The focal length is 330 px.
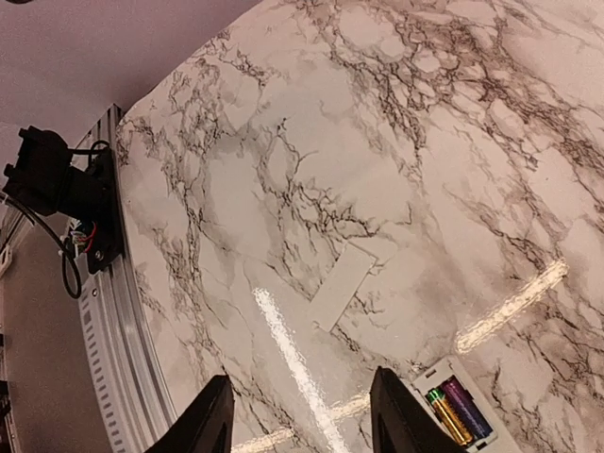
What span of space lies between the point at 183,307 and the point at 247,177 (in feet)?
0.440

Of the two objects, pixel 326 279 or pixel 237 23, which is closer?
pixel 326 279

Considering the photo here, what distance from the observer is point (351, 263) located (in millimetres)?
229

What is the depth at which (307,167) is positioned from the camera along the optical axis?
27.3 cm

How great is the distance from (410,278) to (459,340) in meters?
0.054

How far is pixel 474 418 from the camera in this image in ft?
0.474

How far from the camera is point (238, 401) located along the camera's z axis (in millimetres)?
230

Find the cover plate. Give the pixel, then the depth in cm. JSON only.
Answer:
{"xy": [342, 286], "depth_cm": 22.6}

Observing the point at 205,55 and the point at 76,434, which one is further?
the point at 205,55

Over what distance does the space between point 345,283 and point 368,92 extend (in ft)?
0.555

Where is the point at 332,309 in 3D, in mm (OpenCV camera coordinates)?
(27, 60, 223)

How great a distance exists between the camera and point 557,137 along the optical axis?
0.611ft

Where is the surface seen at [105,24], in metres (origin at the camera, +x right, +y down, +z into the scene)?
(-0.287, -0.303, 0.371)

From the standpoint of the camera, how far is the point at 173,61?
47.0 centimetres

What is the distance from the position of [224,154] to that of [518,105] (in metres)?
0.279

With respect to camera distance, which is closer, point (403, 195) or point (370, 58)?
point (403, 195)

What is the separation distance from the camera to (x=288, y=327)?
0.234m

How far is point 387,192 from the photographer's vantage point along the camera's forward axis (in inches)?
9.25
